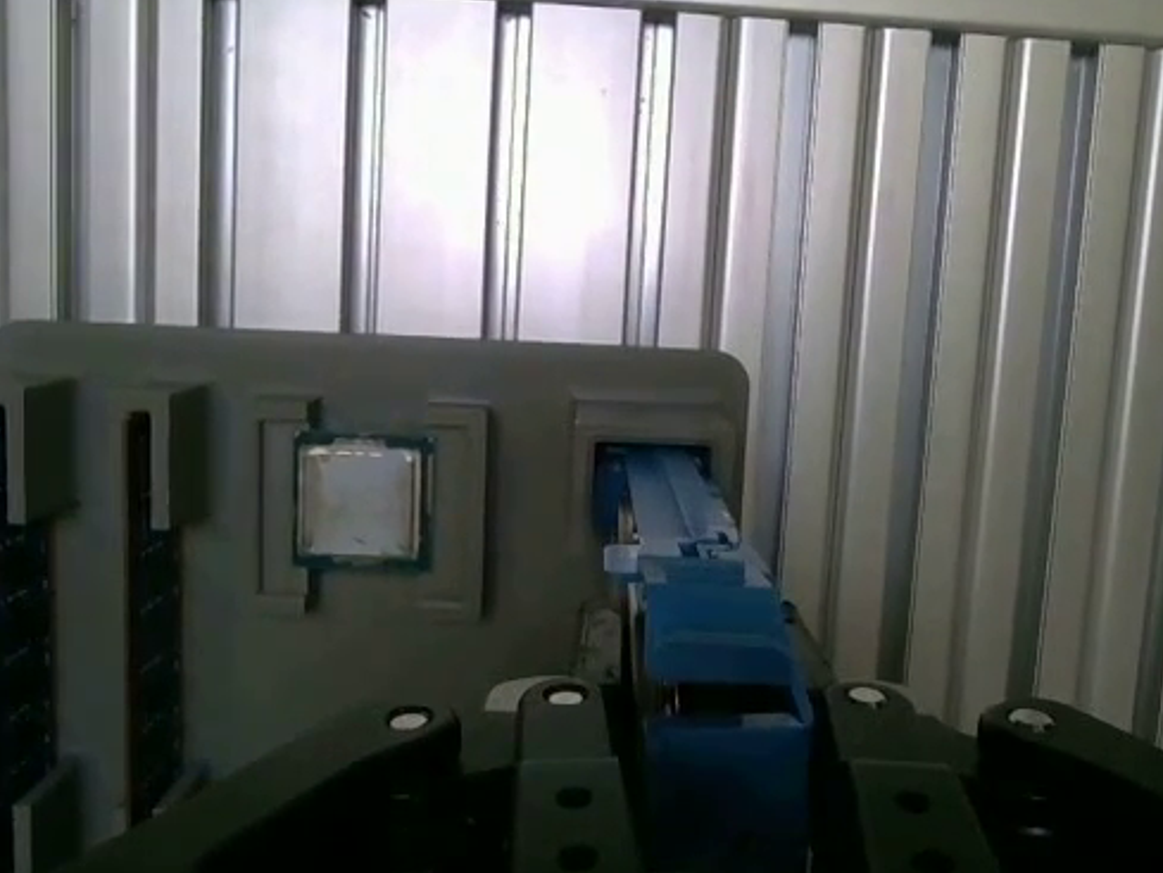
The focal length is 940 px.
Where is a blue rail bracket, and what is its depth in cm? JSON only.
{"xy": [731, 712], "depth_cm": 12.5}
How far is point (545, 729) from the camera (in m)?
0.109
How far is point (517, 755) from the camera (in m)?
0.106
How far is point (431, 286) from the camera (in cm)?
26.0
